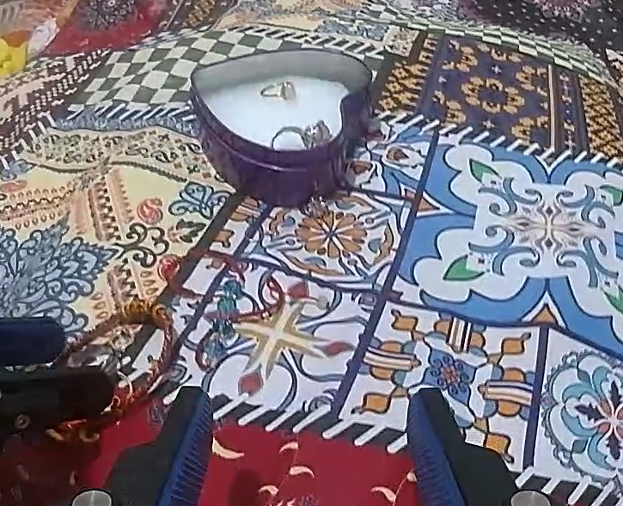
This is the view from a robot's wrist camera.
Pixel <234, 290> sits 8.4 inches from the camera.
Pixel <572, 8> sits 21.8 inches from the camera.
Pixel <149, 121> sits 12.0 inches from the camera.
